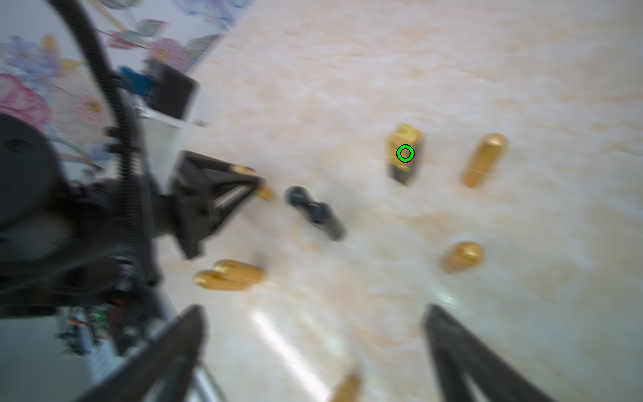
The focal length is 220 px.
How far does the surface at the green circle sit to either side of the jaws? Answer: Right by 82mm.
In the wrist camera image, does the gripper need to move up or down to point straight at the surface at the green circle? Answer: Up.
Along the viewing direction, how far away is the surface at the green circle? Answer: 207mm.
